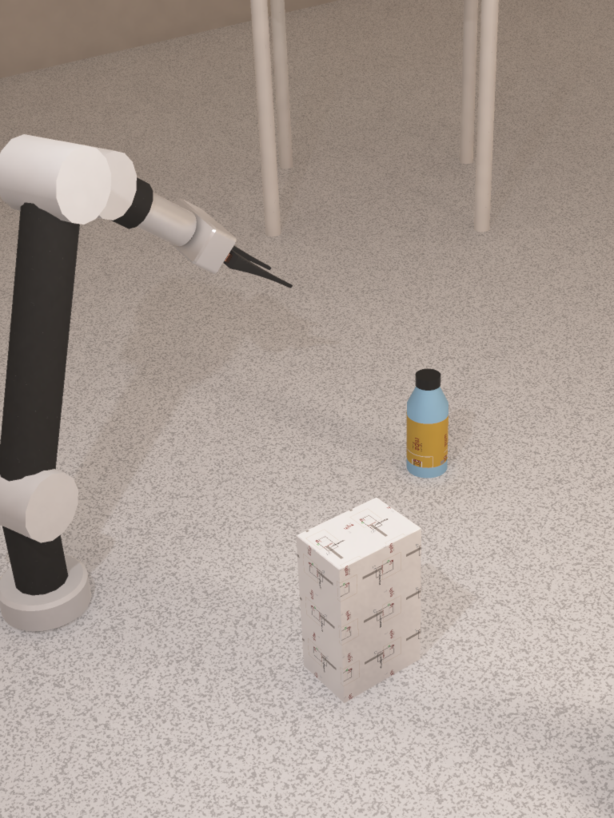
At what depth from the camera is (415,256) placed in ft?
6.46

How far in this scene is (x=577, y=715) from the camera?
40.88 inches

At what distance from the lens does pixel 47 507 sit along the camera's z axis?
1.11 metres

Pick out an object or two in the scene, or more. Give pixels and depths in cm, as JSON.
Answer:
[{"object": "bottle", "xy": [427, 426], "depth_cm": 134.3}]

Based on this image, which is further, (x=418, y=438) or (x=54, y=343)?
(x=418, y=438)

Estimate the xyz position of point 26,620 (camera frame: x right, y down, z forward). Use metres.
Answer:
(-0.286, 0.216, 1.158)

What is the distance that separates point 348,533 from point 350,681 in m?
0.14

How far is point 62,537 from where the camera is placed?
1308 millimetres

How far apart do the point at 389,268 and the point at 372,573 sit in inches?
39.35

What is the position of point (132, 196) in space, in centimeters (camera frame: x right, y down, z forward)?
(-18.6, -22.7, 120.8)

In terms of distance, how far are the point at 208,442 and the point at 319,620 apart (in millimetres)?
471

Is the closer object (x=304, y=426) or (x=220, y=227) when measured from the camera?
(x=220, y=227)

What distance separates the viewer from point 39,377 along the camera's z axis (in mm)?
1080

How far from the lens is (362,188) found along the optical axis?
2274mm

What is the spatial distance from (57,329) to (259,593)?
13.95 inches

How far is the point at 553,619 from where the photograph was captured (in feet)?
3.78

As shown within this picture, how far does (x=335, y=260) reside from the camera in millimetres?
1970
